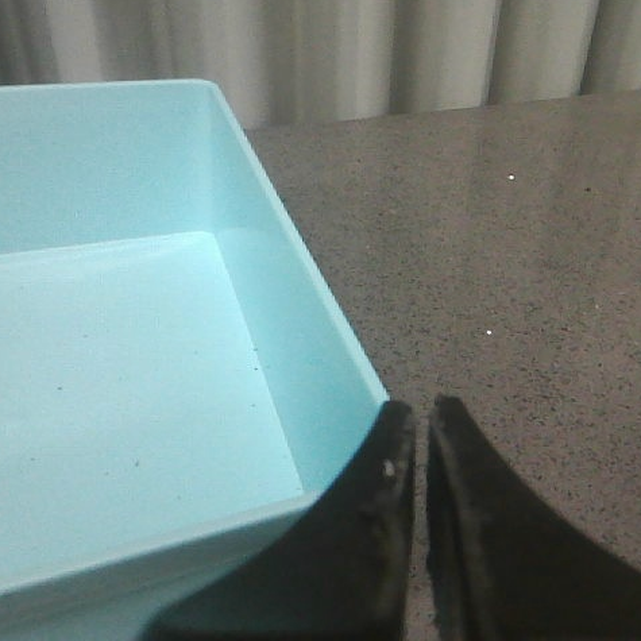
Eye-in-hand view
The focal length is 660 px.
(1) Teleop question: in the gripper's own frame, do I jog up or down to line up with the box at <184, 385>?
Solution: Shift down.
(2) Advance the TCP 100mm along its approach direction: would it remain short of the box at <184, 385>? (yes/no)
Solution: yes
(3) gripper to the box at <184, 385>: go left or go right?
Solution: Left, no doubt.
